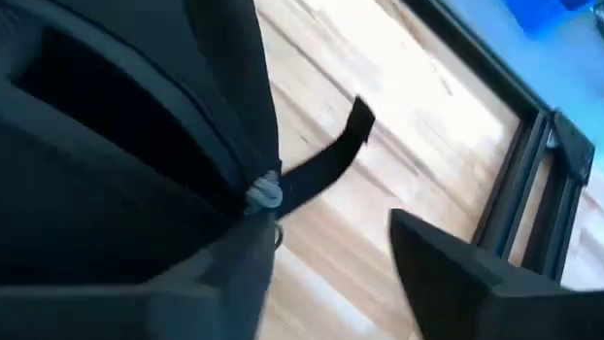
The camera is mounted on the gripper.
closer one (the spot at x=575, y=146, the spot at x=382, y=187):
spot at x=382, y=187
closer one (the spot at x=524, y=108, the spot at x=321, y=56):
spot at x=321, y=56
closer one (the spot at x=226, y=312, the spot at x=498, y=134):
spot at x=226, y=312
Distance (the spot at x=295, y=297, the spot at x=226, y=312) (inches):
5.7
direct distance the spot at x=575, y=146–the spot at x=321, y=56 (inches):
11.2
